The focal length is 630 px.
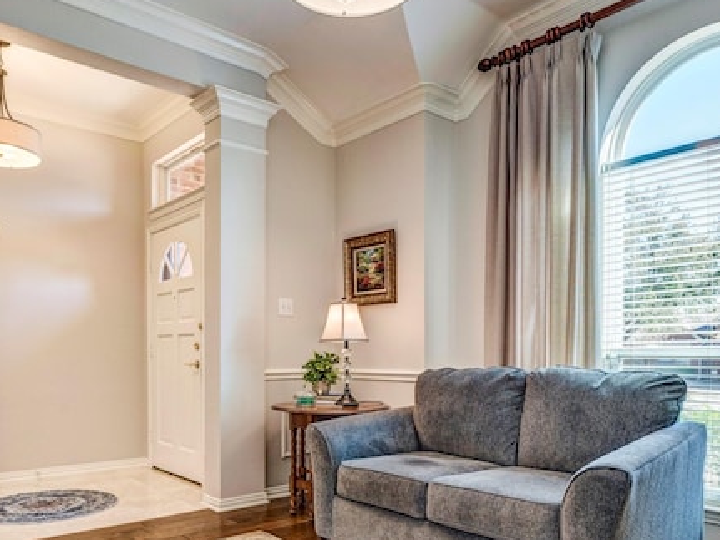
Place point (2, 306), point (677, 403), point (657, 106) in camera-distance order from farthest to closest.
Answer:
point (2, 306) → point (657, 106) → point (677, 403)

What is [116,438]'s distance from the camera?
506cm

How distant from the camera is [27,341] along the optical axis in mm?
4680

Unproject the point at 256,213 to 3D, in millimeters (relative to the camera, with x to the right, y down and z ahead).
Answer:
(-676, -369, 4071)

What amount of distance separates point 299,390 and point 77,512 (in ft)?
5.06

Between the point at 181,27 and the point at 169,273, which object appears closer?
the point at 181,27

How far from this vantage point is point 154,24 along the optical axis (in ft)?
11.7

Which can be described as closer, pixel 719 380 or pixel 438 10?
pixel 719 380

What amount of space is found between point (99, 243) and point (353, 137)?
229 cm

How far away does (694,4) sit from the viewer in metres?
3.04

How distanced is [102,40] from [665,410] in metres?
3.27

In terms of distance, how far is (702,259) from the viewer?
2.98 metres

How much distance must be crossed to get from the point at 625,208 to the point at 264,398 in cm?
244

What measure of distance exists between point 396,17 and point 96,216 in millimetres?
2997

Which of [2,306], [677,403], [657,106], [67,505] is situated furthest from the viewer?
[2,306]

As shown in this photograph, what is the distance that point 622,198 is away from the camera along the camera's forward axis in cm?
331

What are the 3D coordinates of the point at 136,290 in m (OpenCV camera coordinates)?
(-1.91, 0.17, 5.29)

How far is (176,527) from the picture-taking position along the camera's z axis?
3.41 m

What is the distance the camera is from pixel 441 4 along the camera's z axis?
11.7 feet

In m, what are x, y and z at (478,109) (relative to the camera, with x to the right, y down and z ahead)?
(0.75, -1.01, 4.00)

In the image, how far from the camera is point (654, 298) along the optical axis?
10.3ft

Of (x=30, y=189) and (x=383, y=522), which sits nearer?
(x=383, y=522)

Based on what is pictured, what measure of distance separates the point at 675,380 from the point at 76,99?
4.45 m
